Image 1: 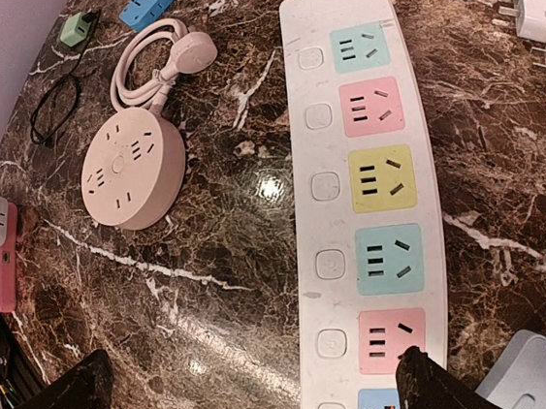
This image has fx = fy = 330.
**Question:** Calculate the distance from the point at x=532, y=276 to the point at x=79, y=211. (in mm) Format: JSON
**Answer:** {"result_mm": 383}

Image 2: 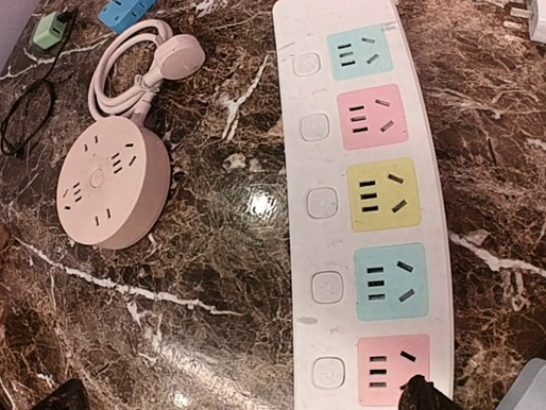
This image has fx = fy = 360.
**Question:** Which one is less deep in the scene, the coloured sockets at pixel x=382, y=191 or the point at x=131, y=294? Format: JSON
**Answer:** {"result": "coloured sockets at pixel x=382, y=191"}

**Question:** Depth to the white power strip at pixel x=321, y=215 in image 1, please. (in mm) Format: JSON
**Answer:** {"result_mm": 175}

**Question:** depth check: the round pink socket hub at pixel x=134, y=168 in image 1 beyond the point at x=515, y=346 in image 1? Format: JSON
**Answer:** {"result": true}

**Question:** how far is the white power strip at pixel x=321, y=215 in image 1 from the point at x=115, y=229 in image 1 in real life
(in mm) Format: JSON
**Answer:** {"result_mm": 194}

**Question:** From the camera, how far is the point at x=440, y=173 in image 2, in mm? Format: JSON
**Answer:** {"result_mm": 190}

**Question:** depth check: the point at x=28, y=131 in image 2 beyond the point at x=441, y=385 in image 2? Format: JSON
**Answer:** {"result": true}

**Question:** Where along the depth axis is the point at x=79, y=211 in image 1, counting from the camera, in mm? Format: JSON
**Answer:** {"result_mm": 302}

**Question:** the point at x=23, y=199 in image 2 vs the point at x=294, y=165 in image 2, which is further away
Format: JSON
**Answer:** {"result": "point at x=23, y=199 in image 2"}

